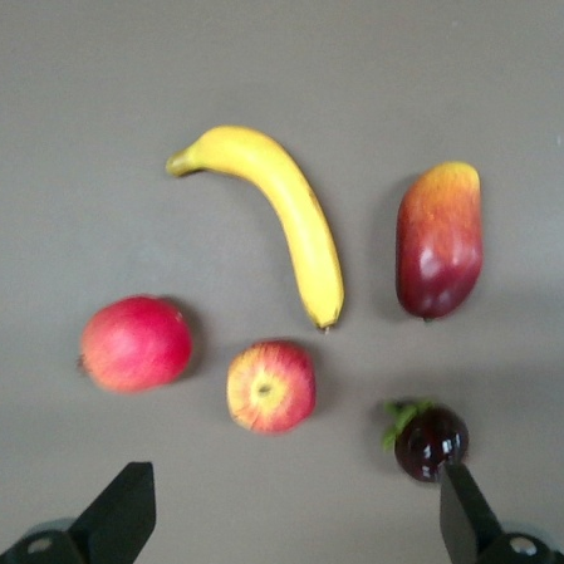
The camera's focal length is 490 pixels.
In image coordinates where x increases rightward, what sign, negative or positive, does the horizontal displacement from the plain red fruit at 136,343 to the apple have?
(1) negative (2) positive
(2) positive
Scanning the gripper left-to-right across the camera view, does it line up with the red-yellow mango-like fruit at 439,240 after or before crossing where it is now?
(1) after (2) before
(1) after
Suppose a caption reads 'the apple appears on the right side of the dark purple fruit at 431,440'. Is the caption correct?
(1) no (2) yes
(1) no
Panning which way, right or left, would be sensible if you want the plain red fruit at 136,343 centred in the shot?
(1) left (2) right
(1) left
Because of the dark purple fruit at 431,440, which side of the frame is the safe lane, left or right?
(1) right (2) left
(2) left
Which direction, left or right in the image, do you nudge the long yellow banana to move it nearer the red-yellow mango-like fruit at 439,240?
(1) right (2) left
(1) right
